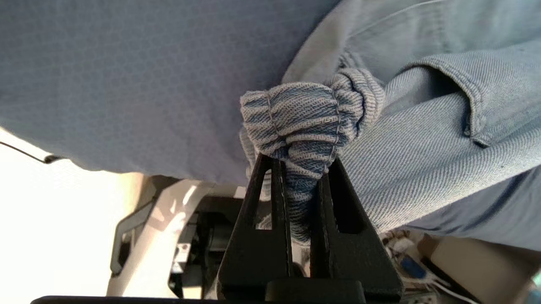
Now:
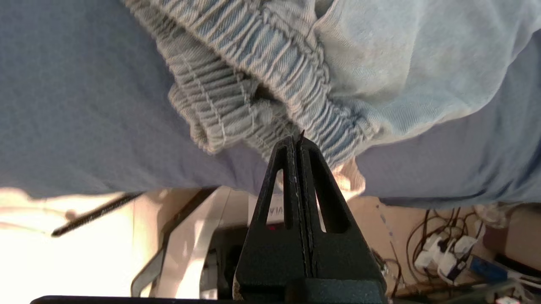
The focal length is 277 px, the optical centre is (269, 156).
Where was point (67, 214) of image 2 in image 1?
hidden
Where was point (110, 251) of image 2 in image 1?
[93, 185]
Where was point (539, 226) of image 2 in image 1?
[463, 243]
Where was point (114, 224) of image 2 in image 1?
hidden
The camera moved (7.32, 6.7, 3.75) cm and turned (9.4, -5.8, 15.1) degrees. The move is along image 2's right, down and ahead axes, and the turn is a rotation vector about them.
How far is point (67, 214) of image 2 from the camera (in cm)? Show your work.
Match in image 1: hidden, so can't triangulate
Depth by eye ≈ 71.5 cm
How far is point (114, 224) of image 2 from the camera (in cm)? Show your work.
Match in image 1: hidden, so can't triangulate
Depth by eye ≈ 75.9 cm
